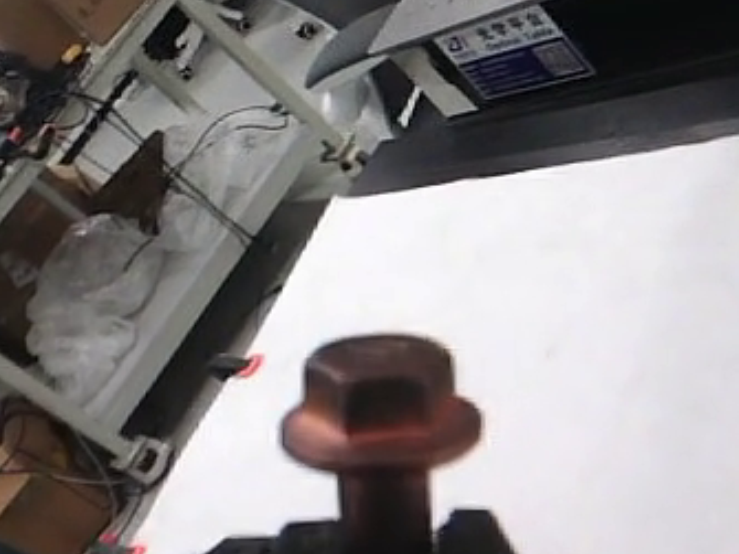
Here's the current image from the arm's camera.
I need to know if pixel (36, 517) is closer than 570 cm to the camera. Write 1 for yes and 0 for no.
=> 1
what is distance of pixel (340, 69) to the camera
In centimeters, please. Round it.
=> Approximately 118 cm
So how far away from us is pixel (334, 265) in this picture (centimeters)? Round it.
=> Approximately 79 cm
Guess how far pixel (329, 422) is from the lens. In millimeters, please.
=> Approximately 101 mm
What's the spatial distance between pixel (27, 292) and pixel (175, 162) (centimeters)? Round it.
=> Approximately 48 cm
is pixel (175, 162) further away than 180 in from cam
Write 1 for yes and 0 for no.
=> 0
